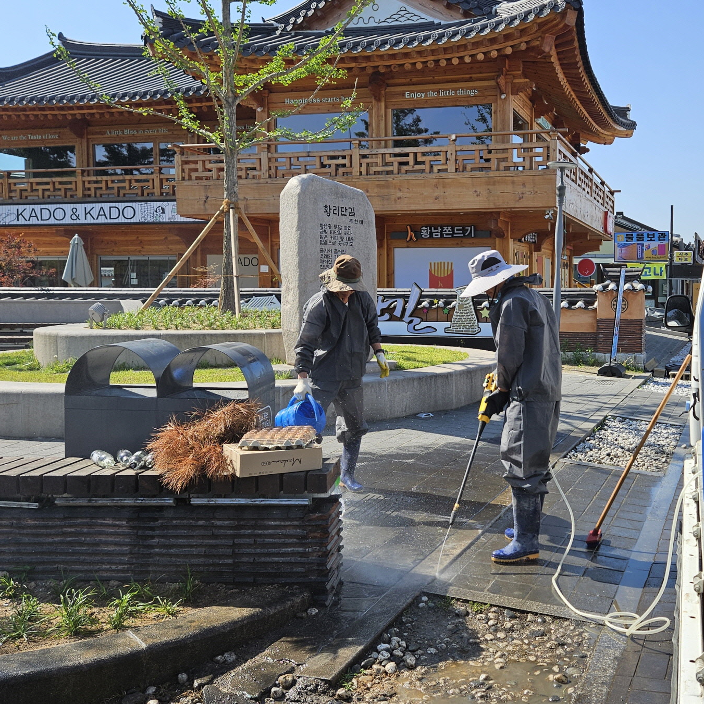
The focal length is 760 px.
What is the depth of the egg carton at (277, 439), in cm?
375.6
